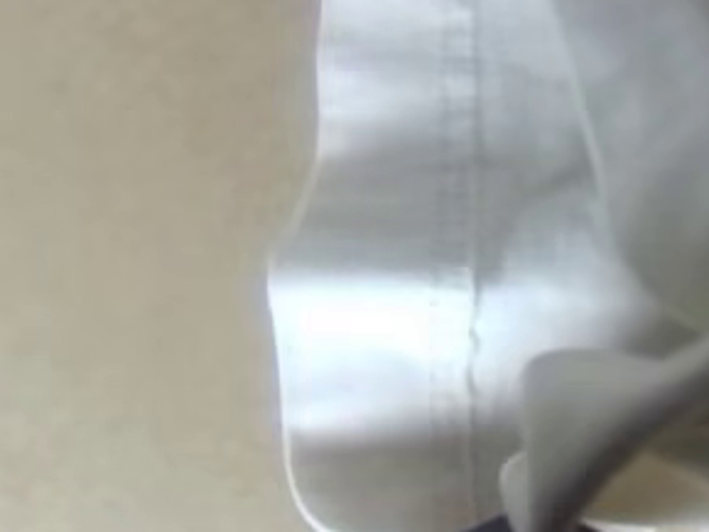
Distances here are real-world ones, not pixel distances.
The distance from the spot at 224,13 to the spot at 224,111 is 2.1 cm.
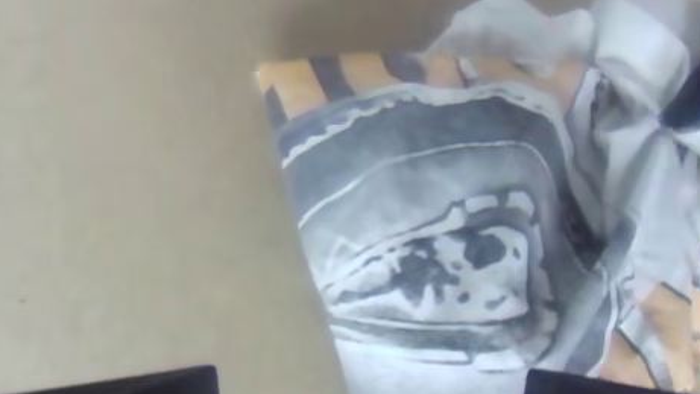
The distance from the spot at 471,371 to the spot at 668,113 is 15.1 cm.
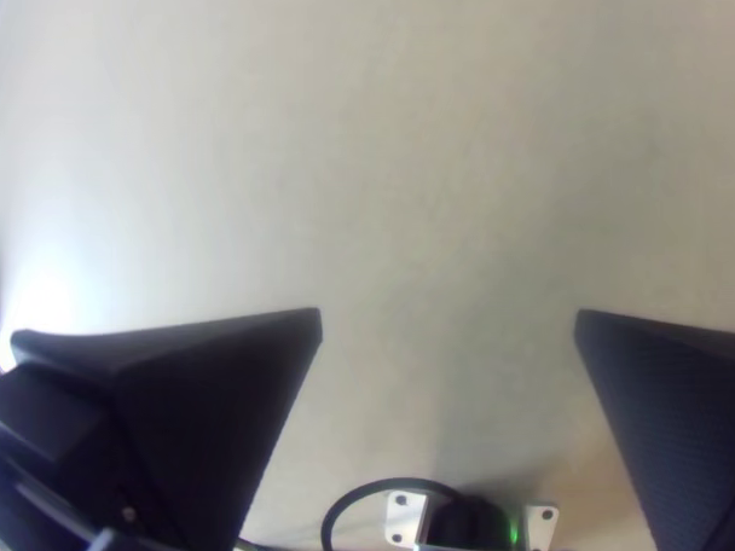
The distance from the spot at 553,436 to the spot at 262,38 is 33.5 cm.
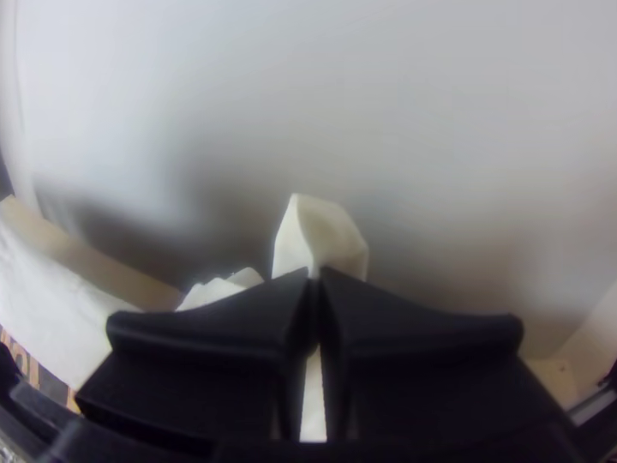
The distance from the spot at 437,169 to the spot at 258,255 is 35.2 cm.
